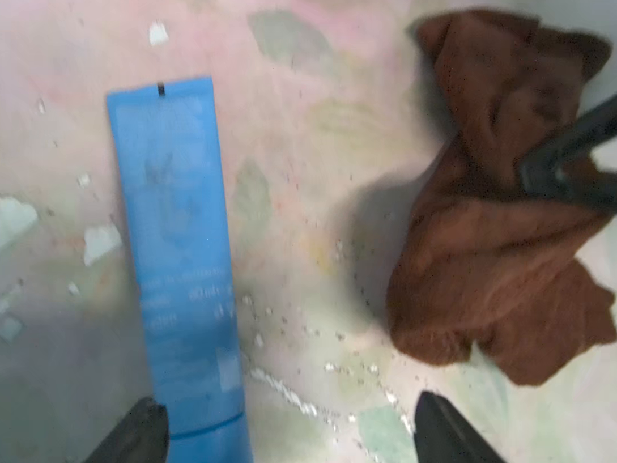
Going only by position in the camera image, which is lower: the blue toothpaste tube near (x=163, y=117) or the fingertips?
The fingertips

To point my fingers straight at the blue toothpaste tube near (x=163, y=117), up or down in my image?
Up

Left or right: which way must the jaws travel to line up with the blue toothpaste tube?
Left

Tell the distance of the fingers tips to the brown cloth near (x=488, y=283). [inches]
3.1 inches

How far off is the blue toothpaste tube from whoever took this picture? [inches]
5.7 inches

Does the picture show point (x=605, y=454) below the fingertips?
Yes

